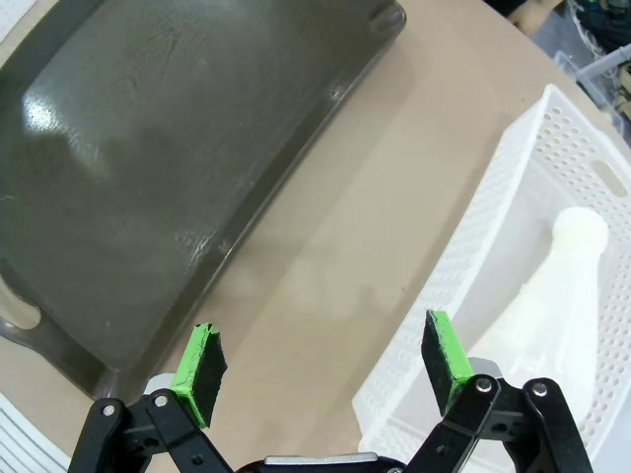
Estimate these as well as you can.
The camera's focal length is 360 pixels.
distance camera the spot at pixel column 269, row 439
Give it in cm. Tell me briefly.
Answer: Depth: 23.3cm.
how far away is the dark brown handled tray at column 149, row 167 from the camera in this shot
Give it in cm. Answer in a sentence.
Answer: I'd say 23.3cm.
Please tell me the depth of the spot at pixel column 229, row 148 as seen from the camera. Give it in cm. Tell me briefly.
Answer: Looks like 24.2cm.
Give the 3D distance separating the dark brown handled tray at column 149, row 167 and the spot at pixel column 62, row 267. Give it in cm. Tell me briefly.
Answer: Roughly 10.2cm.
